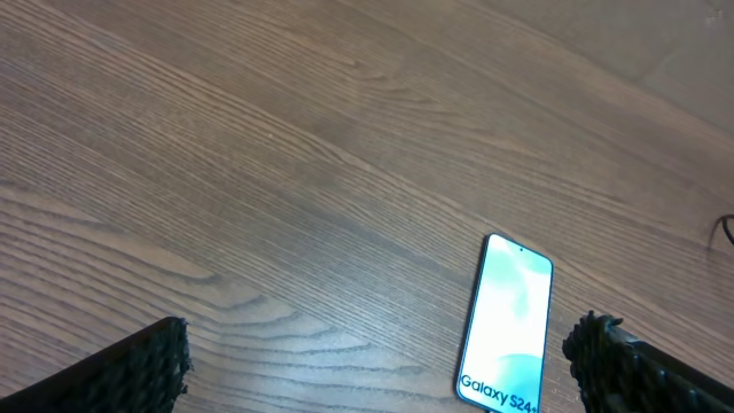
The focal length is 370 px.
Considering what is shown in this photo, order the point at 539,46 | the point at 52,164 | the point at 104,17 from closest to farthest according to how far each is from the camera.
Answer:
the point at 52,164 < the point at 104,17 < the point at 539,46

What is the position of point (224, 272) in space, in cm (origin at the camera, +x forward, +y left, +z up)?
(29.0, 11.2, -5.1)

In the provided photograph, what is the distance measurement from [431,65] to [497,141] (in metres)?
0.125

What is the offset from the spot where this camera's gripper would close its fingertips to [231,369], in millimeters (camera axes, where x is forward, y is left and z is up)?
(168, 96, -82)

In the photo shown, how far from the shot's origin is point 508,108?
470mm

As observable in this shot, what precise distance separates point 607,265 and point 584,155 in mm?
148

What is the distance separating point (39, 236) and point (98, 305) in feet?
0.222

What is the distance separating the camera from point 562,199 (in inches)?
16.89

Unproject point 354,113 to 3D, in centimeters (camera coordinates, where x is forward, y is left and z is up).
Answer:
(39.6, 1.4, 10.0)

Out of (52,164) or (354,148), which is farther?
(354,148)

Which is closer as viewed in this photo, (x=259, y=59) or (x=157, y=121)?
(x=157, y=121)

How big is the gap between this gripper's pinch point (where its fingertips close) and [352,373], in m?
0.212

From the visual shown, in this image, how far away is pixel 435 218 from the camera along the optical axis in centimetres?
36.7

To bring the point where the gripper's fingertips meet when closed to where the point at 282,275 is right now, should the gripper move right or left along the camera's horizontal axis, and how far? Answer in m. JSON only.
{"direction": "left", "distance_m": 0.068}

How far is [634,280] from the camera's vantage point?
16.03 inches

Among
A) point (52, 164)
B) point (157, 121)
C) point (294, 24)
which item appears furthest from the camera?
point (294, 24)

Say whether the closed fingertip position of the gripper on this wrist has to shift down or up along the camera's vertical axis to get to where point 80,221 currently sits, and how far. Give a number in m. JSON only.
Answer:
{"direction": "up", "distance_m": 0.023}

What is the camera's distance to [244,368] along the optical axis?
0.873 ft

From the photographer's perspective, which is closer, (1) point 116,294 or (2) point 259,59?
(1) point 116,294

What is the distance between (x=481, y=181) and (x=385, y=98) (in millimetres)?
140

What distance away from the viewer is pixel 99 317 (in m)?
0.255

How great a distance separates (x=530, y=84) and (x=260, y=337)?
46.1 centimetres

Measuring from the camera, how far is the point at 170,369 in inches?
3.07

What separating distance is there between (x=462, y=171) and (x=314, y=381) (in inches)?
10.01

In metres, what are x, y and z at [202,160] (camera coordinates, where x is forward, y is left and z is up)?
(0.325, 0.145, 0.041)

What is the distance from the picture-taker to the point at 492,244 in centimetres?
36.5

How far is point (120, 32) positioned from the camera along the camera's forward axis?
35.7cm
